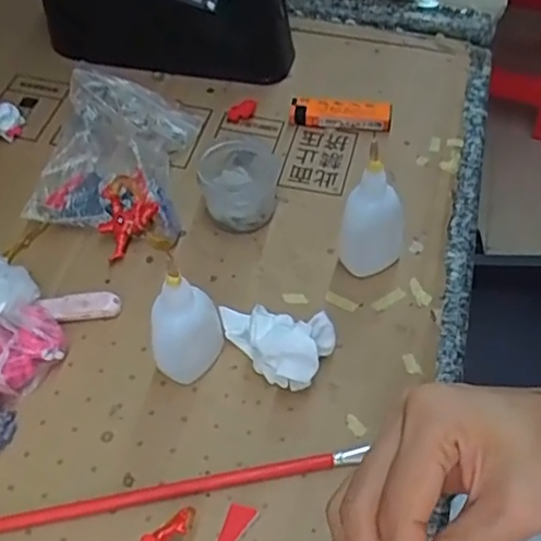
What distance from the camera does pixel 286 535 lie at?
351 mm

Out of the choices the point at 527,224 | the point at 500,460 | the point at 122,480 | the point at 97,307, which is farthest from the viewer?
the point at 527,224

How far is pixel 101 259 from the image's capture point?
474 millimetres

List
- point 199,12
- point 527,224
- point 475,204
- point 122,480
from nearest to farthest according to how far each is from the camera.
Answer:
point 122,480, point 475,204, point 199,12, point 527,224

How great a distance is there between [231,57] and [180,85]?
0.165 ft

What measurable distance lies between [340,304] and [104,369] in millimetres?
155

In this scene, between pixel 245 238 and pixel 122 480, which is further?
pixel 245 238

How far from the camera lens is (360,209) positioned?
42.1 cm

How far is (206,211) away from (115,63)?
0.205m

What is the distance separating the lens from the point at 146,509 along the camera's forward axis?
1.191 feet

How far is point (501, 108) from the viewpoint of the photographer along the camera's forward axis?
5.240ft

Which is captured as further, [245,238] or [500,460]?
[245,238]

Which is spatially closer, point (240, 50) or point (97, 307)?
point (97, 307)

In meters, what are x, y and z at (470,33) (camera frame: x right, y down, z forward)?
(0.194, -0.228, 0.645)

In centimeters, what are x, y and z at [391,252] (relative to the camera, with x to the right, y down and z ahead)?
(8.2, -1.2, 44.7)

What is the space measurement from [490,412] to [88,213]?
0.336 m

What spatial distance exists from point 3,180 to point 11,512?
0.285m

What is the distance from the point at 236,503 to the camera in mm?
361

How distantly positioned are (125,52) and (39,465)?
37.3cm

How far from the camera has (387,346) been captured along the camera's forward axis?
1.378ft

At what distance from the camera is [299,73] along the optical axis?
0.600 m

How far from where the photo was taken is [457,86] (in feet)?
1.901

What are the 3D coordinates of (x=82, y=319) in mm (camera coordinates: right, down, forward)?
(-119, 32, 439)
